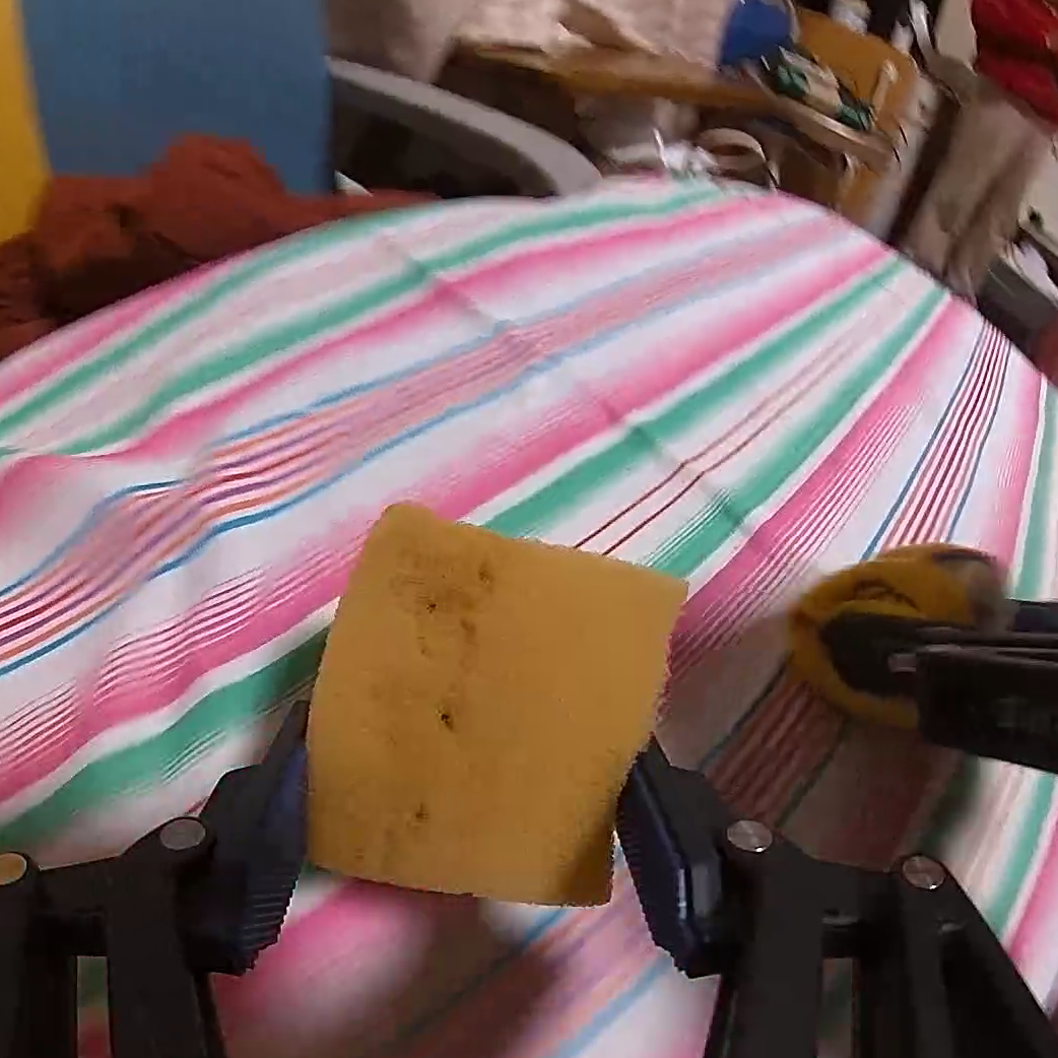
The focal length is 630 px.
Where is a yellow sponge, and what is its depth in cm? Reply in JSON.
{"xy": [490, 714], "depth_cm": 9.9}
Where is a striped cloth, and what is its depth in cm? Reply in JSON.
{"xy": [580, 367], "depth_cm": 25.5}
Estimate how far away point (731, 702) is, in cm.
17.1
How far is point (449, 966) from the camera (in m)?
0.124
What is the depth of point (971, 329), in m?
0.364
